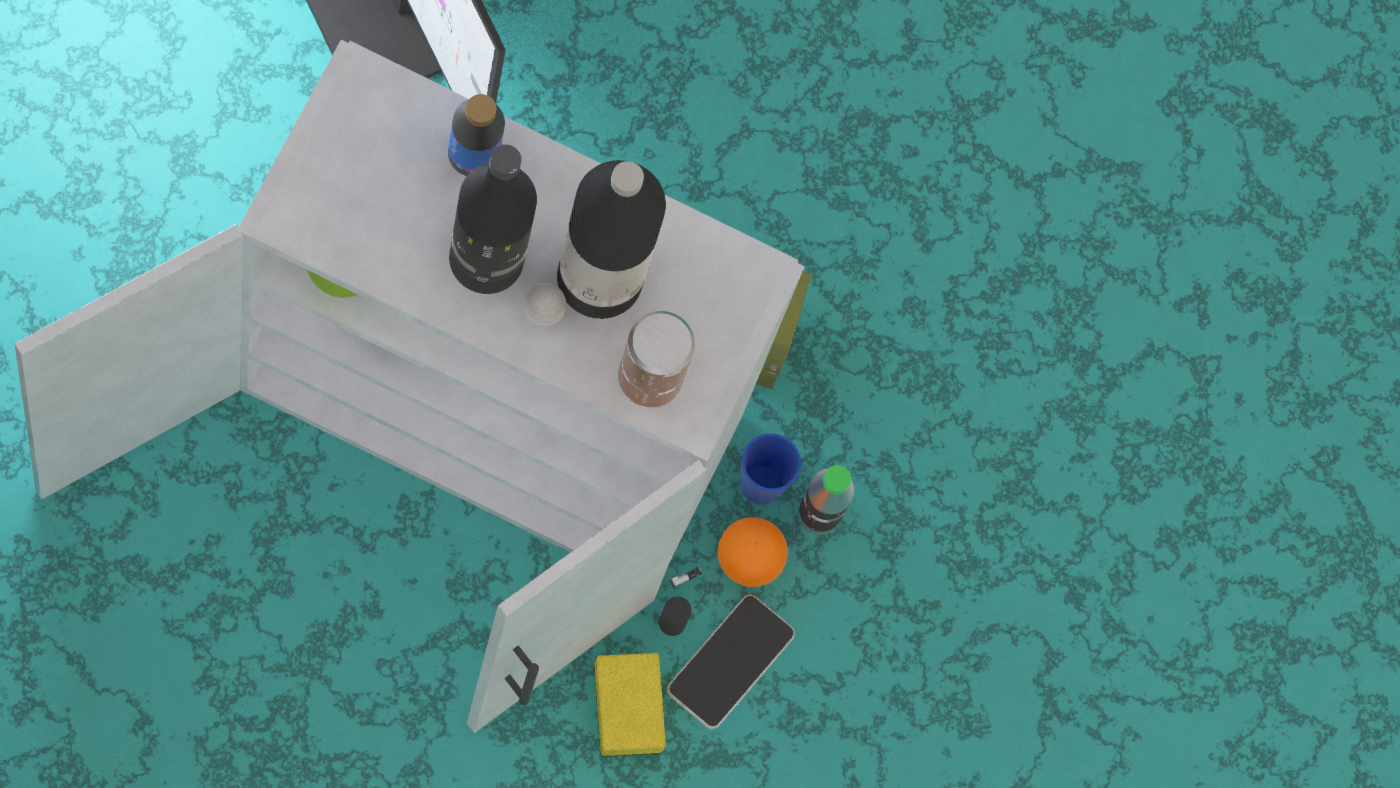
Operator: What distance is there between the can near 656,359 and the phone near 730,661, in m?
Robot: 0.70 meters
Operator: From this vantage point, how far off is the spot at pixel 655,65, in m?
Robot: 5.12 meters
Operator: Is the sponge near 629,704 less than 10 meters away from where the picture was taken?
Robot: Yes
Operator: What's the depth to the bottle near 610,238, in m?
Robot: 4.21 meters
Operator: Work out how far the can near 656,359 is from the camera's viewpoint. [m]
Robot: 4.31 meters
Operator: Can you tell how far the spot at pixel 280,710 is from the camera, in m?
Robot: 4.86 meters
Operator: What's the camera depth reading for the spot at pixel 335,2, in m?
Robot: 5.09 meters
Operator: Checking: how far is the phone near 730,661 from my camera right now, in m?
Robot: 4.92 meters
